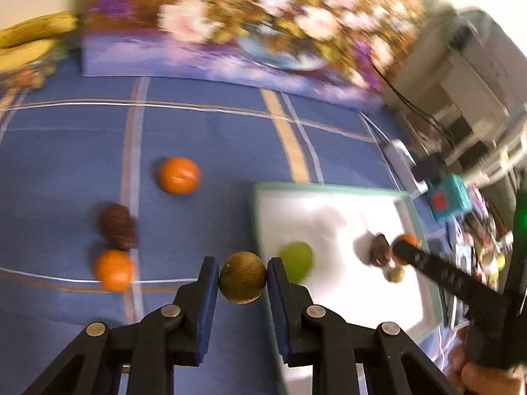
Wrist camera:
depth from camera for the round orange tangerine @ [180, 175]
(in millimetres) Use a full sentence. The z-distance from the camera to the round orange tangerine @ [180, 175] is 237 millimetres.
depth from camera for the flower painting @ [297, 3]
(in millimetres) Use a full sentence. The z-distance from the camera to the flower painting @ [297, 3] is 281 millimetres.
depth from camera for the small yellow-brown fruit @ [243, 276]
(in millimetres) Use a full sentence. The z-distance from the camera to the small yellow-brown fruit @ [243, 276] is 117 millimetres.
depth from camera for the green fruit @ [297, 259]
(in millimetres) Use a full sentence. The z-distance from the camera to the green fruit @ [297, 259] is 226 millimetres.
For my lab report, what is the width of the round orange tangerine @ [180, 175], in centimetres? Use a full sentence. The width of the round orange tangerine @ [180, 175] is 4.1 centimetres.
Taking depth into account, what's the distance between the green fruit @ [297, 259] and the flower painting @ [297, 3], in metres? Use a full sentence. Going straight from the green fruit @ [297, 259] to the flower painting @ [297, 3] covers 0.354 metres.
